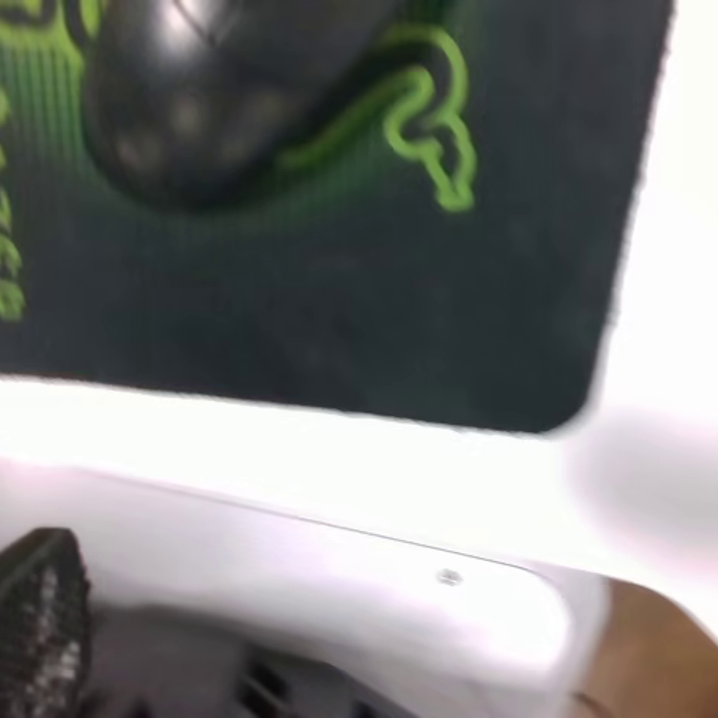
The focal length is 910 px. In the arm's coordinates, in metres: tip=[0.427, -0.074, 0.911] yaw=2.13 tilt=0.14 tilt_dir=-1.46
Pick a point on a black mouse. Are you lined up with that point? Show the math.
Black mouse: at (199, 86)
Going straight down, the gripper lands at: (457, 285)
Gap right in the picture ≈ -0.062 m
Gap up in the picture ≈ 0.057 m
Picture right, in the arm's axes = (cos(yaw), sin(yaw)) = (cos(2.13), sin(2.13)) = (-0.531, 0.848)
Picture up, in the arm's axes = (-sin(yaw), cos(yaw)) = (-0.848, -0.531)
Move = gap right * picture right + gap up * picture up = -0.062 * (-0.531, 0.848) + 0.057 * (-0.848, -0.531) = (-0.015, -0.083) m
New position = tip + move = (0.427, -0.074) + (-0.015, -0.083) = (0.412, -0.157) m
Distance to move = sqrt((-0.015)^2 + (-0.083)^2) = 0.084 m
Lined up (within 0.02 m)? 0.084 >= 0.02, so no
